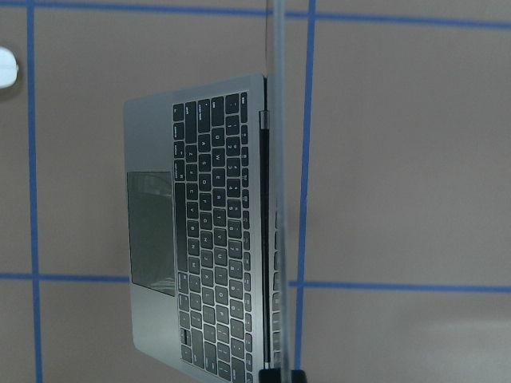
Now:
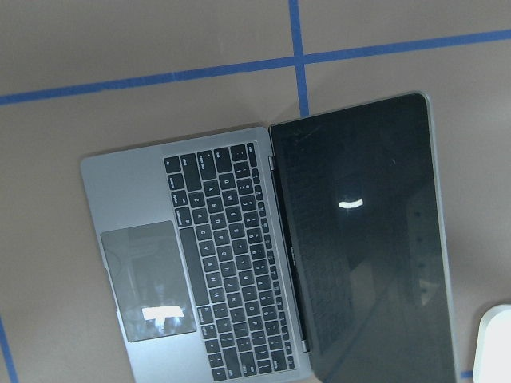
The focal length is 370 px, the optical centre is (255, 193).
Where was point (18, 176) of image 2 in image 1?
[78, 335]
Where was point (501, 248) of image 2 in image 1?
out of view
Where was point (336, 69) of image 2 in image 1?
[324, 297]
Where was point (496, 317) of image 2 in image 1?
out of view
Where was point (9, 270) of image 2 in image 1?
out of view
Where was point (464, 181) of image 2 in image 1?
out of view
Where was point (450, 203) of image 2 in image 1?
out of view
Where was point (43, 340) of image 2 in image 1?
out of view
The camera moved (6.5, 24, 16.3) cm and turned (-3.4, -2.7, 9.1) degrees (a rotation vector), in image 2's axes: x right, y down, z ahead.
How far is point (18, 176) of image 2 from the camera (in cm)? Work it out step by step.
In image 1: (78, 335)
Lens distortion: small
With the camera's turn undone = (78, 335) rotated by (3.4, 2.7, -9.1) degrees = (124, 331)
Shift in y = 331 - 176 = 155 px
Pixels from centre = 331 - 193 = 138 px
Depth = (focal length * move down - pixels from centre * move ahead) / shift = (370 * 24 - 138 * 16.3) / 155 = (8880 - 2249.4) / 155 = 6630.6 / 155 = 42.8 cm
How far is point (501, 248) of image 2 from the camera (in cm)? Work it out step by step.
In image 1: out of view, so can't triangulate
Depth by eye ≈ 43.0 cm
